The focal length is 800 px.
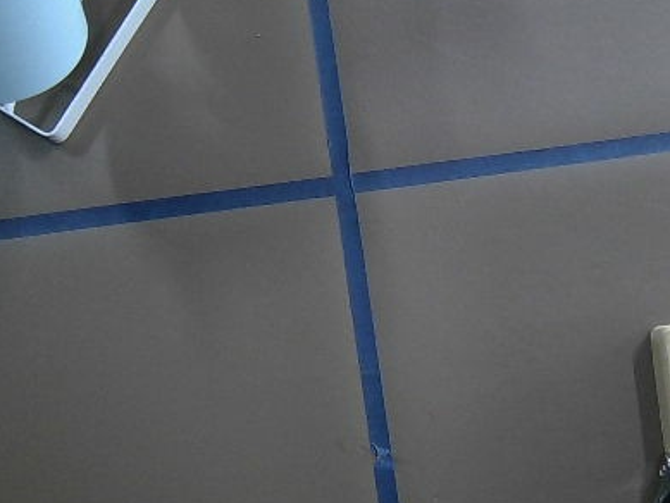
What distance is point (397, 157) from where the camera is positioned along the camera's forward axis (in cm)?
40.1

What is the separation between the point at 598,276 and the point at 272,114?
18.0cm

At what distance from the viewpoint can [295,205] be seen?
399 millimetres

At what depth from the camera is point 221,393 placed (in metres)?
0.390

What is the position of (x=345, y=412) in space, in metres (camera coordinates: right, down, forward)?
(0.005, 0.078, 0.387)

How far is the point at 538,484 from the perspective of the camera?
0.380 meters

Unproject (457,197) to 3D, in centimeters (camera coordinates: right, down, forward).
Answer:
(6.1, -2.7, 39.8)

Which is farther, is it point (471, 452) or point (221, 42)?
point (221, 42)

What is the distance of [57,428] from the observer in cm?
38.9

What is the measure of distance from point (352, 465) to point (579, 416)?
0.377 ft

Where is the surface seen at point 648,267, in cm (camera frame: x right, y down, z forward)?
(15.7, 0.8, 39.1)

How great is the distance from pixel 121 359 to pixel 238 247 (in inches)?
3.06

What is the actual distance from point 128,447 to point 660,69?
0.323 metres

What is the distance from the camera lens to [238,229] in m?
0.398

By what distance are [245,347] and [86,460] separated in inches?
3.63

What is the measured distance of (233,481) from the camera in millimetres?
385

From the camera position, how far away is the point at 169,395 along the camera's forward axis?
0.390m

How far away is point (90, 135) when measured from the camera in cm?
40.5

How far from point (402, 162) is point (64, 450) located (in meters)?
0.214
